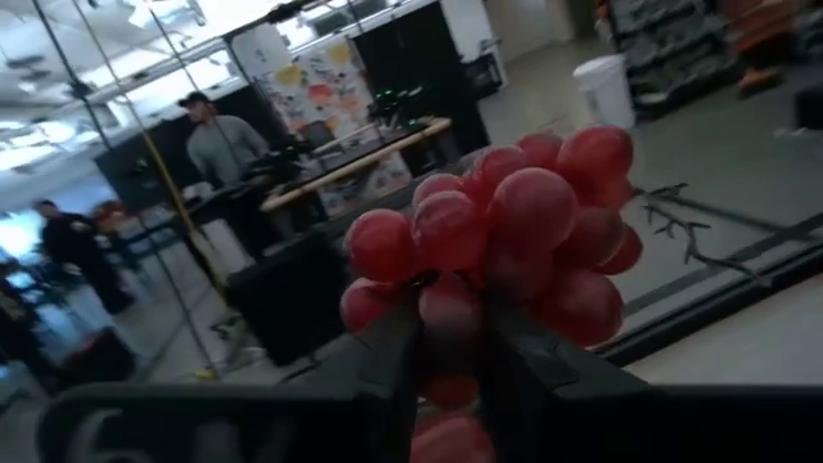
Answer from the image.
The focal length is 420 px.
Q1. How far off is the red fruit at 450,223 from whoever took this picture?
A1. 3.7 in

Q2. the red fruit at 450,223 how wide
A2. 0.7 in

